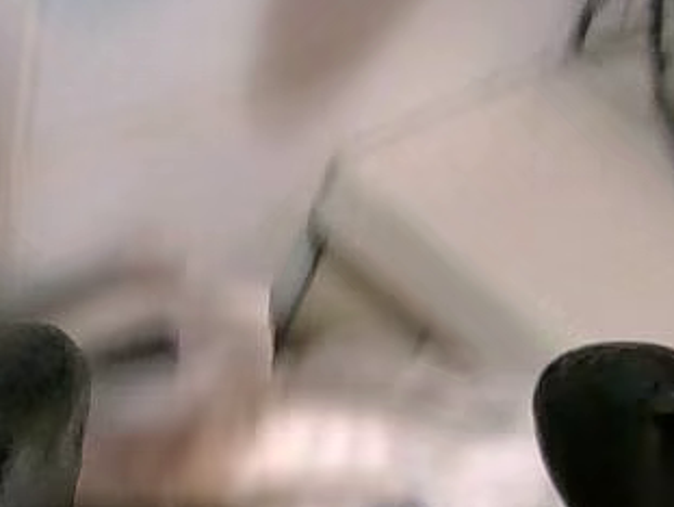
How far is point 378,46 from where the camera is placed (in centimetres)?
30.9

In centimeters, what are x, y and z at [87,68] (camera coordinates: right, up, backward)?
(-5.9, 4.4, -20.7)

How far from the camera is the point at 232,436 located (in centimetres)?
21.4

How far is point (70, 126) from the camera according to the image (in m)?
0.217

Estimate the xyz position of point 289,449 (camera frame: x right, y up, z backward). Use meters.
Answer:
(-0.012, -0.049, -0.217)

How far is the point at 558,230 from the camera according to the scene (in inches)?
15.52

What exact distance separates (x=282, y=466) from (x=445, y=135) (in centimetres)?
22.6

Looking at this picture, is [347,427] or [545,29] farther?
[545,29]

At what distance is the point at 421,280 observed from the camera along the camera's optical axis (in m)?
0.378

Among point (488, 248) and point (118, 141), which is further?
point (488, 248)

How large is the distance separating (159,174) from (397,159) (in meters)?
0.146

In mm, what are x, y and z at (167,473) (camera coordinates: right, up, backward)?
(-40, -52, -202)

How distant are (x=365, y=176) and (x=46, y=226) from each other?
0.542 ft

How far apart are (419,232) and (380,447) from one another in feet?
0.501

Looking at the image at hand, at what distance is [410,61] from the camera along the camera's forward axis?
33.7cm

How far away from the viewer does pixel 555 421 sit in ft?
0.326

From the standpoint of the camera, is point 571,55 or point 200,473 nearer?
point 200,473

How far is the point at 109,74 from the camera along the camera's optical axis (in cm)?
21.5

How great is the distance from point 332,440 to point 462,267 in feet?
0.508

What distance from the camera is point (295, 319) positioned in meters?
0.437

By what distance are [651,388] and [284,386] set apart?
0.504 ft
